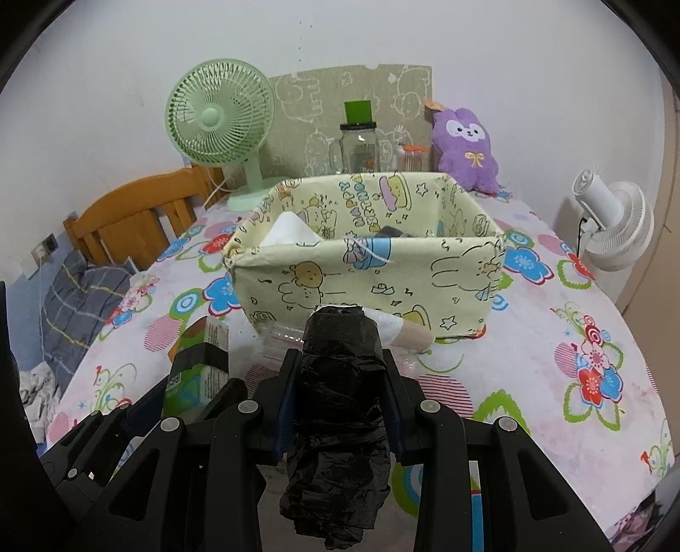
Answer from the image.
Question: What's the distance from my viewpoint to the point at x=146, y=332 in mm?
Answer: 257 millimeters

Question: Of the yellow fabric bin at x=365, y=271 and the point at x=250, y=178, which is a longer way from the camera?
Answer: the point at x=250, y=178

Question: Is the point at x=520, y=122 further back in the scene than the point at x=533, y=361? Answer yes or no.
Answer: yes

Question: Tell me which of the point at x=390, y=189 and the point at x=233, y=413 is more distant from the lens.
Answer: the point at x=390, y=189

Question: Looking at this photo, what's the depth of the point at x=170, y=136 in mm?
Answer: 362 millimeters

